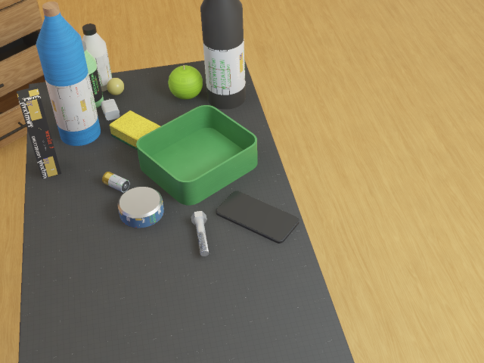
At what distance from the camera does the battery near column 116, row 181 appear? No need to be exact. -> Its depth is about 142 centimetres.
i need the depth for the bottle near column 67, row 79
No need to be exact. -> Depth: 143 centimetres.
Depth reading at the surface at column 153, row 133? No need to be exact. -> That's 147 centimetres.
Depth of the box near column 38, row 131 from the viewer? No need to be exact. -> It's roughly 139 centimetres from the lens.
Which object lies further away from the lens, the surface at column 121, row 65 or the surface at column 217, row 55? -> Probably the surface at column 121, row 65.
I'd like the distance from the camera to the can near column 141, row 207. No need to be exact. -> It's roughly 135 centimetres from the lens.
